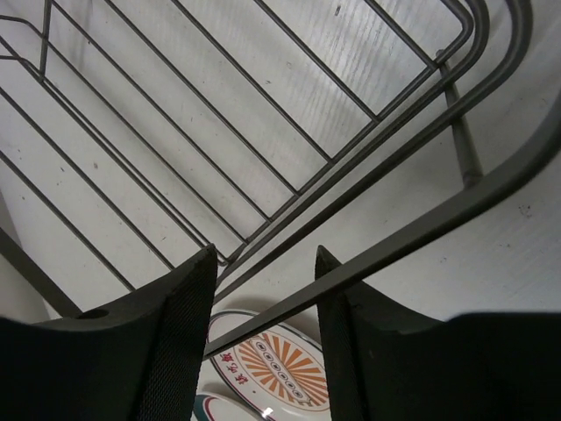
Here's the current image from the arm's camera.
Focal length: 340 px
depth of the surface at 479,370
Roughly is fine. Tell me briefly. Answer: Around 3 cm.
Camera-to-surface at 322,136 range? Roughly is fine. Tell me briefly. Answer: It's 19 cm away.
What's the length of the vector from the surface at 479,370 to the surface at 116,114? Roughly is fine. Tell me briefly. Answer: 29 cm
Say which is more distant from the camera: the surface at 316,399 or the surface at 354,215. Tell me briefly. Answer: Looks like the surface at 316,399.
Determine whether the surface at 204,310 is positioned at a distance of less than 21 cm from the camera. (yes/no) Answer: yes
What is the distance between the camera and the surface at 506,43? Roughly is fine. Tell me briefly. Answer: About 13 cm.
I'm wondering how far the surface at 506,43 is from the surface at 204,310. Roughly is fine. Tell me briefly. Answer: Around 15 cm, point to point.
